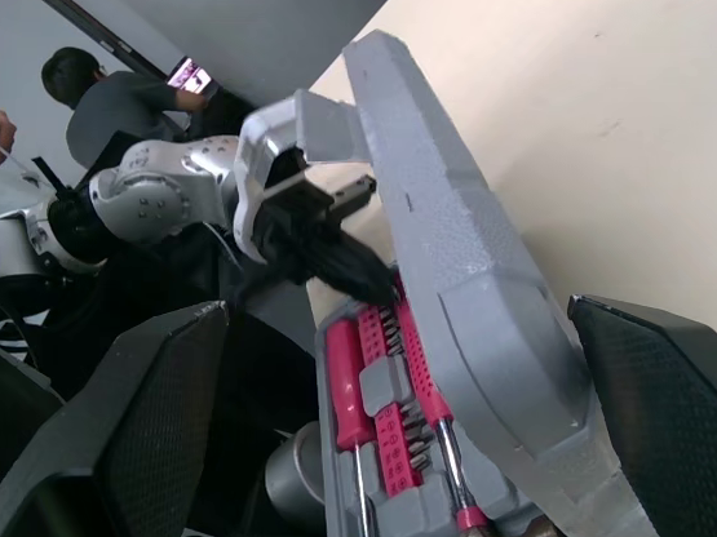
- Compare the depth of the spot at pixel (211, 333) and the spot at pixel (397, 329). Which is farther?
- The spot at pixel (397, 329)
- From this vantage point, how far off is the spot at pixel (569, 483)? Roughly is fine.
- 10cm
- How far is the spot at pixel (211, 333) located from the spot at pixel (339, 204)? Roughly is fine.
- 22cm
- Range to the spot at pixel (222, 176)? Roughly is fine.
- 35cm
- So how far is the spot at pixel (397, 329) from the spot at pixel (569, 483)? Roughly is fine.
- 19cm
